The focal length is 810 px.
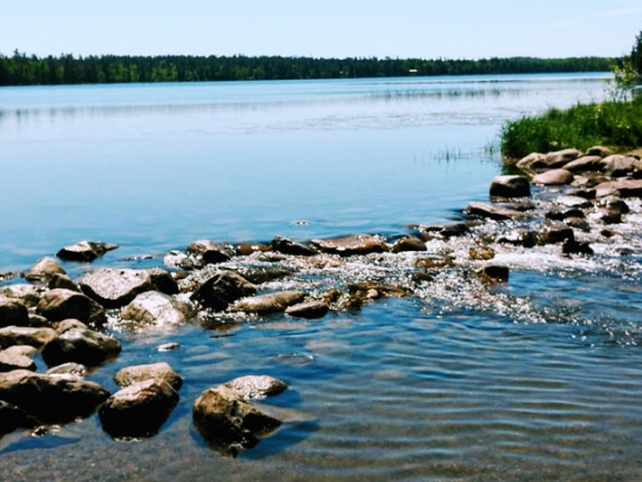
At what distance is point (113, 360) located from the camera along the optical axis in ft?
39.2

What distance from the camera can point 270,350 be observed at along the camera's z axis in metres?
12.3

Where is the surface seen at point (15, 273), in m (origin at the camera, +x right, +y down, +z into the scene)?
(-6.86, 0.74, 17.89)

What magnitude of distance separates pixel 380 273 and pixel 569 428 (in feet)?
27.9

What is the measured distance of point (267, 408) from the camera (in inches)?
375

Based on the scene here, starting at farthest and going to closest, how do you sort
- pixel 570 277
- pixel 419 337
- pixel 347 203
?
pixel 347 203
pixel 570 277
pixel 419 337

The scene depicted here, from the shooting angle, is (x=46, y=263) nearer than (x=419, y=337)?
No

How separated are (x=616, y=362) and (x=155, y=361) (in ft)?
21.7

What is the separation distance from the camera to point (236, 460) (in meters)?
8.40

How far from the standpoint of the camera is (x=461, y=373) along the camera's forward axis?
35.8 feet

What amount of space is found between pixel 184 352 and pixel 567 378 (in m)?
5.58

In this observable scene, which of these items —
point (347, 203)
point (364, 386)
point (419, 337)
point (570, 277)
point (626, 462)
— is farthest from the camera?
point (347, 203)

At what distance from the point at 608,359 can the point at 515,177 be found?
1713cm

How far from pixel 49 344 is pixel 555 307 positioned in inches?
336

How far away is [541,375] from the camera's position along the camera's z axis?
1076 centimetres

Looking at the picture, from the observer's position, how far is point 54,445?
890 cm

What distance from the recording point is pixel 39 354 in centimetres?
1219

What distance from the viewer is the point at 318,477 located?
7.92 meters

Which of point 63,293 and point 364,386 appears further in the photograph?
point 63,293

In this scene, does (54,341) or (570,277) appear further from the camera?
(570,277)

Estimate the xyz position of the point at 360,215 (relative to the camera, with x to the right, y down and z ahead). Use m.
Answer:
(1.23, -0.79, 25.14)

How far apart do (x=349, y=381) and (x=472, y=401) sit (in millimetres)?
1710

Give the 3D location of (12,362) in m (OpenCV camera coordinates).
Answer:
(-4.23, 1.67, 10.85)
